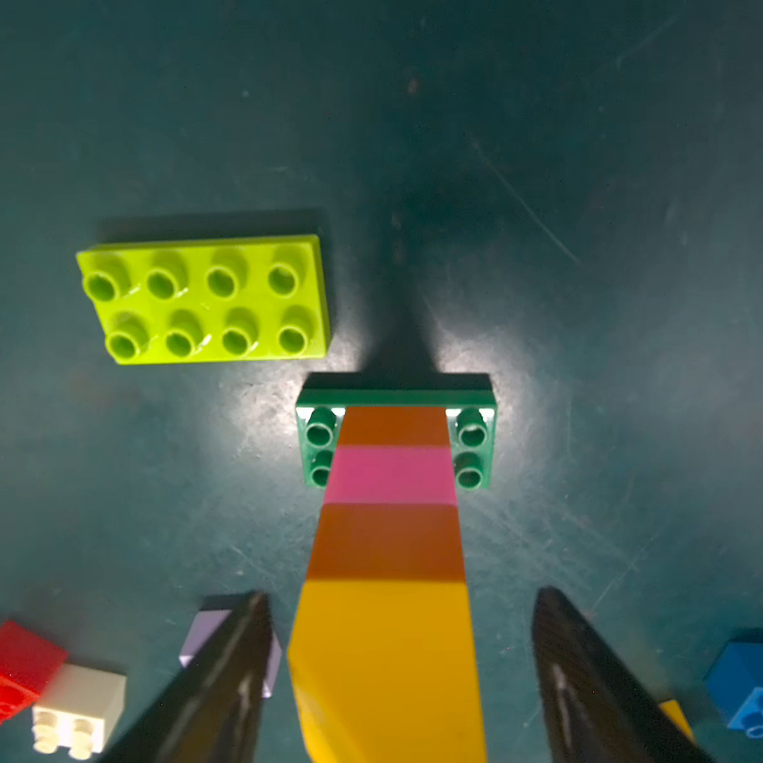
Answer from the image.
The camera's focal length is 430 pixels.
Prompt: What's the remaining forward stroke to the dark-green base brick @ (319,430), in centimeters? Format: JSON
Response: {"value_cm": 5.5}

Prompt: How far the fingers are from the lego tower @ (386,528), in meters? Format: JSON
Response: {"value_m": 0.022}

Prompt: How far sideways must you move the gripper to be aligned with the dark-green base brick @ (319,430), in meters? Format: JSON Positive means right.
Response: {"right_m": -0.024}

